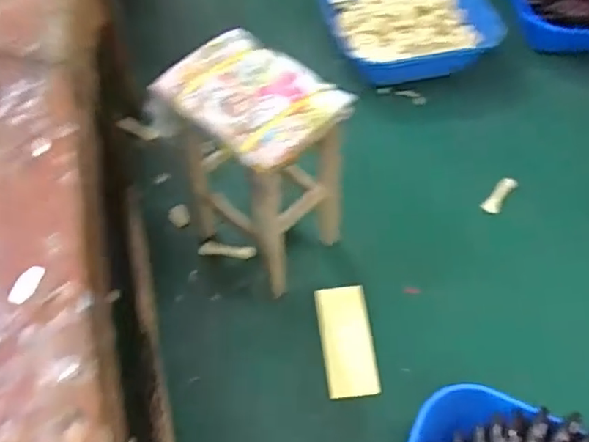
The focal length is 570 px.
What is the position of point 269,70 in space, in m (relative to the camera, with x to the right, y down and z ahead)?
(-0.054, -0.322, 1.212)

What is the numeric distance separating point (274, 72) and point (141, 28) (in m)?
1.23

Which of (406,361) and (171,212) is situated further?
(406,361)

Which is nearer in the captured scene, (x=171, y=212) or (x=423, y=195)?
(x=171, y=212)

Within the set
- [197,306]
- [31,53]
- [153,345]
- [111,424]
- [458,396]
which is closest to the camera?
[111,424]

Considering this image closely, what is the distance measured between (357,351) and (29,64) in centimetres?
93.5

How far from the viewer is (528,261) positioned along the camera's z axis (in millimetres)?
2261

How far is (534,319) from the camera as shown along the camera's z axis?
88.64 inches

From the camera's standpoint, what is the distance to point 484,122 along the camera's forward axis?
7.305 ft

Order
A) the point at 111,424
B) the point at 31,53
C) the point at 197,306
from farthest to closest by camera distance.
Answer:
1. the point at 197,306
2. the point at 31,53
3. the point at 111,424

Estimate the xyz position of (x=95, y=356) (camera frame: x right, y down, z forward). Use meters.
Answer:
(-0.233, 0.159, 0.663)

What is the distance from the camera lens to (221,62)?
1226 mm

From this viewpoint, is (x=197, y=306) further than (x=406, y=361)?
No

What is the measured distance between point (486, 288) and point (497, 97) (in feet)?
2.50

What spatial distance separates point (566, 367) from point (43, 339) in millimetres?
2047

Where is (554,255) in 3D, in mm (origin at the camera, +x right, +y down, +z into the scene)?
(1017, 134, 2221)

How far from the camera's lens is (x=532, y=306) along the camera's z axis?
2259 mm

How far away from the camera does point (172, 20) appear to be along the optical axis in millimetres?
2208

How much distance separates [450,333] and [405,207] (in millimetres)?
547

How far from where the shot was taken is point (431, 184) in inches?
90.31

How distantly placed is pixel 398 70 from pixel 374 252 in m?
0.73

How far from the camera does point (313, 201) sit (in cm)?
140.4

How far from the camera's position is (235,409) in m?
1.42
